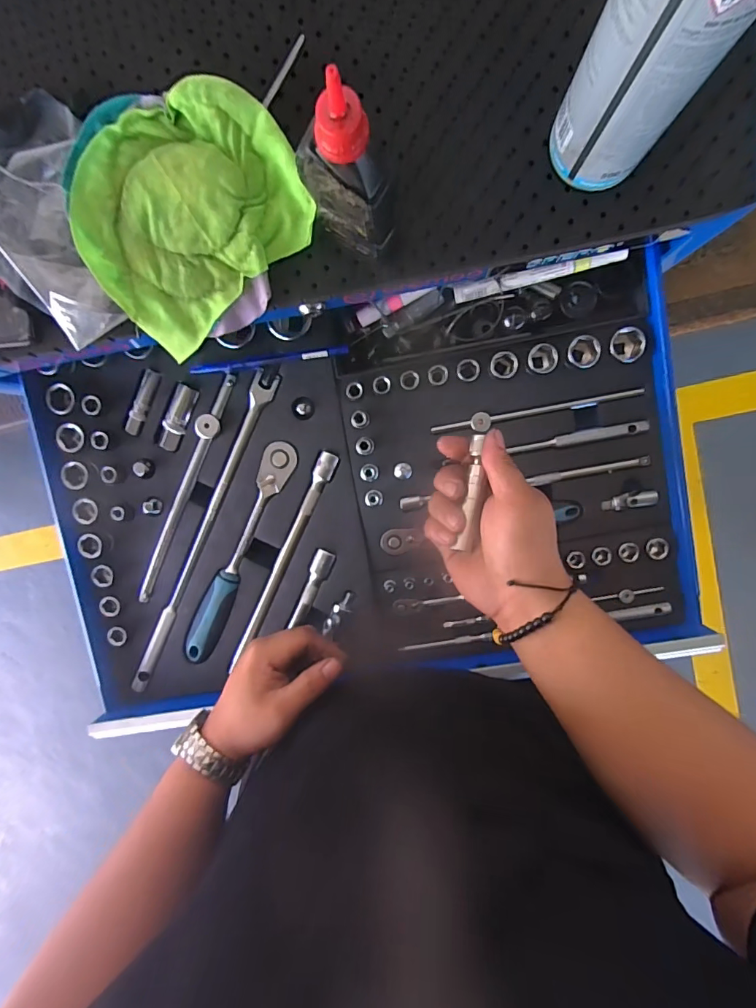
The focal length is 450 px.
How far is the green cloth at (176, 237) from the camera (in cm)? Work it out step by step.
Endpoints: (98, 282), (284, 133)
True size ≈ 17.2 cm
Size in the image = sqrt((284 - 98)^2 + (282 - 133)^2) = 238 px
Distance from the camera = focal length * true size / size in the image = 450 * 17.2 / 238 = 32.5 cm
